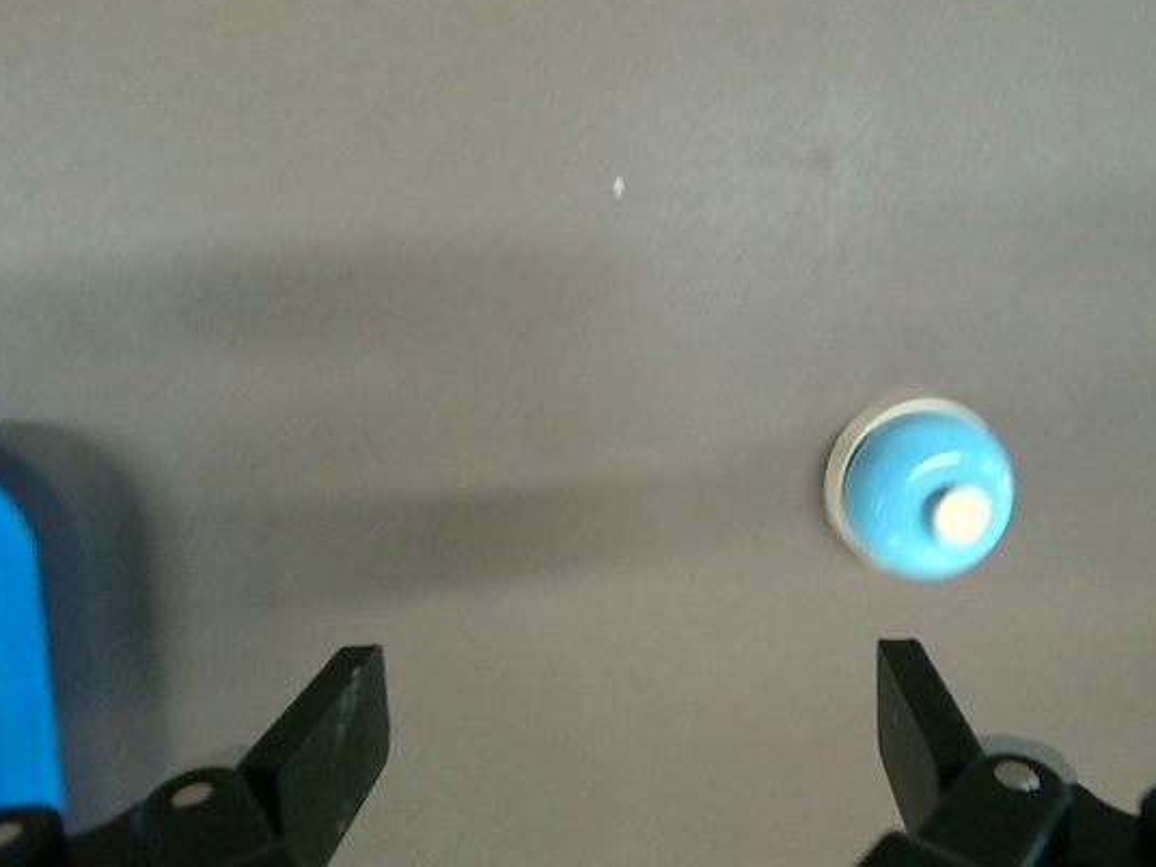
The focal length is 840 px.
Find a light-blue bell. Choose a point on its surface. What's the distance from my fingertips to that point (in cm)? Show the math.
Where the fingertips would meet: pixel (631, 656), depth ≈ 16.4 cm
Light-blue bell: pixel (919, 473), depth ≈ 27.4 cm
Ahead = object depth − fingertip depth = 27.4 − 16.4 = 11.0 cm
Right of the fingertips ≈ 8.7 cm
Down from the fingertips ≈ -2.0 cm
Straight-line distance = √(ahead² + right² + down²) = √(11.0² + 8.7² + (-2.0)²) = 14.2 cm
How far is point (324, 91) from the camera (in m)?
0.264
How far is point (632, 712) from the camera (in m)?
0.309
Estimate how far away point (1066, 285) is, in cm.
30.9
